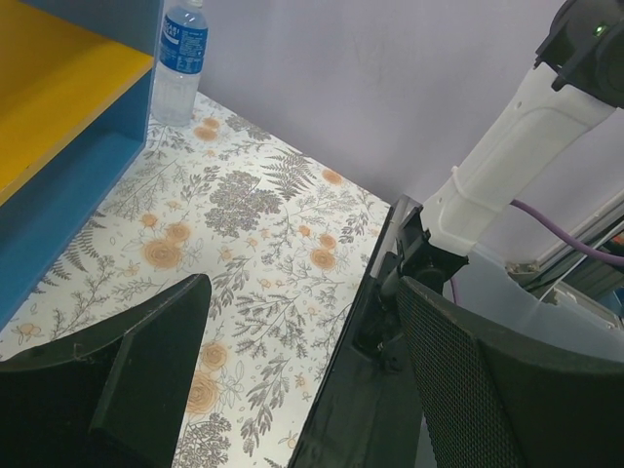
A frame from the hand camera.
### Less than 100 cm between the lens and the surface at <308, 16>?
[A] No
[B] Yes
[B] Yes

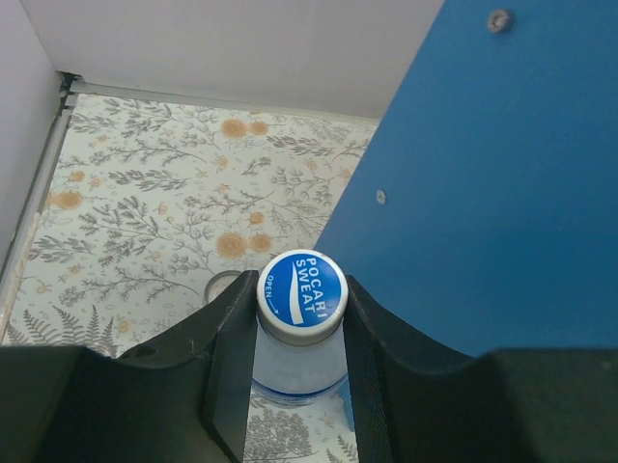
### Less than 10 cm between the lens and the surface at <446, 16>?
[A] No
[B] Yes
[A] No

